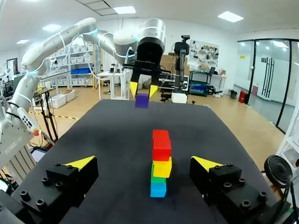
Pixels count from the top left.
Is it the spot at pixel (56, 130) or the purple cube located at (141, 99) that's farther from the camera?
Answer: spot at pixel (56, 130)
Need the closer of the spot at pixel (98, 20) and the spot at pixel (201, 125) to the camera.
Answer: spot at pixel (201, 125)
Depth reading at the spot at pixel (239, 133) in m? Digits only.
Answer: 1.88
The spot at pixel (146, 91) is how far from the camera in m? Digits only.
Answer: 4.03
i need the depth for the spot at pixel (243, 87)
[m] Digits only.
Answer: 3.75
Would you say the spot at pixel (189, 96) sits under 6 m away from the camera?
Answer: Yes.
